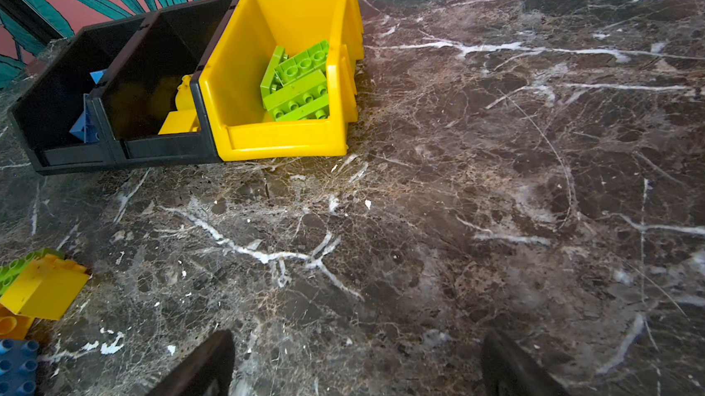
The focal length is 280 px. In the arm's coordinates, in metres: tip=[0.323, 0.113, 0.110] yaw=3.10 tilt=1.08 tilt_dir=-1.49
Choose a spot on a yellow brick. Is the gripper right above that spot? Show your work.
Yellow brick: at (42, 293)
Spot straight below the gripper: (389, 364)
Offset right in the image ~ -0.285 m
Offset up in the image ~ 0.052 m
Image right, in the arm's axes = (cos(yaw), sin(yaw)) = (cos(3.10), sin(3.10)) = (-0.999, 0.042)
Image up, in the arm's axes = (-sin(yaw), cos(yaw)) = (-0.042, -0.999)
Move = offset right * image right + offset up * image up = -0.285 * (-0.999, 0.042) + 0.052 * (-0.042, -0.999) = (0.283, -0.064) m
New position = tip + move = (0.323, 0.113) + (0.283, -0.064) = (0.606, 0.049) m
Distance to move = sqrt(0.283**2 + (-0.064)**2) = 0.290 m
Lined up (within 0.02 m)? 0.290 >= 0.02, so no
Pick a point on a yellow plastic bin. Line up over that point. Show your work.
Yellow plastic bin: at (290, 14)
Spot straight below the gripper: (389, 364)
Offset right in the image ~ -0.078 m
Offset up in the image ~ 0.313 m
Image right, in the arm's axes = (cos(yaw), sin(yaw)) = (cos(3.10), sin(3.10)) = (-0.999, 0.042)
Image up, in the arm's axes = (-sin(yaw), cos(yaw)) = (-0.042, -0.999)
Move = offset right * image right + offset up * image up = -0.078 * (-0.999, 0.042) + 0.313 * (-0.042, -0.999) = (0.065, -0.316) m
New position = tip + move = (0.323, 0.113) + (0.065, -0.316) = (0.388, -0.203) m
Distance to move = sqrt(0.065**2 + (-0.316)**2) = 0.323 m
Lined up before the move (within 0.02 m)? 0.323 >= 0.02, so no
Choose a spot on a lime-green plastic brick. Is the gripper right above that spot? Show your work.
Lime-green plastic brick: at (307, 62)
Spot straight below the gripper: (389, 364)
Offset right in the image ~ -0.060 m
Offset up in the image ~ 0.251 m
Image right, in the arm's axes = (cos(yaw), sin(yaw)) = (cos(3.10), sin(3.10)) = (-0.999, 0.042)
Image up, in the arm's axes = (-sin(yaw), cos(yaw)) = (-0.042, -0.999)
Move = offset right * image right + offset up * image up = -0.060 * (-0.999, 0.042) + 0.251 * (-0.042, -0.999) = (0.049, -0.253) m
New position = tip + move = (0.323, 0.113) + (0.049, -0.253) = (0.372, -0.140) m
Distance to move = sqrt(0.049**2 + (-0.253)**2) = 0.258 m
Lined up (within 0.02 m)? 0.258 >= 0.02, so no
